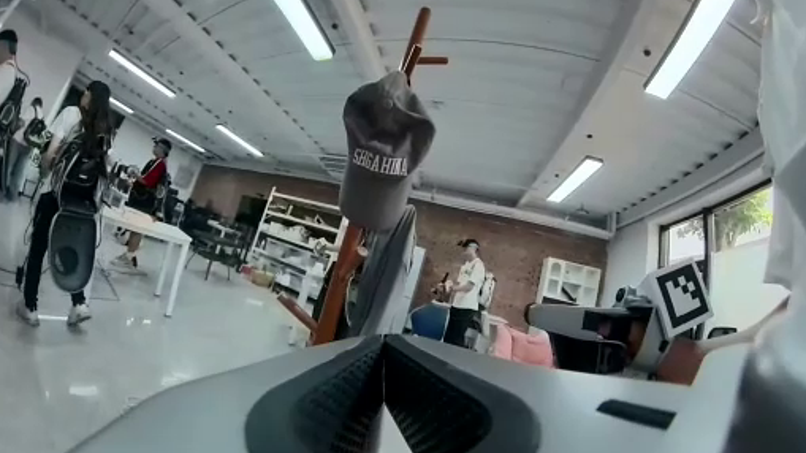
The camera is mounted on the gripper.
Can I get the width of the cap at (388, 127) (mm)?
124
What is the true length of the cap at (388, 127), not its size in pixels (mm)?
266
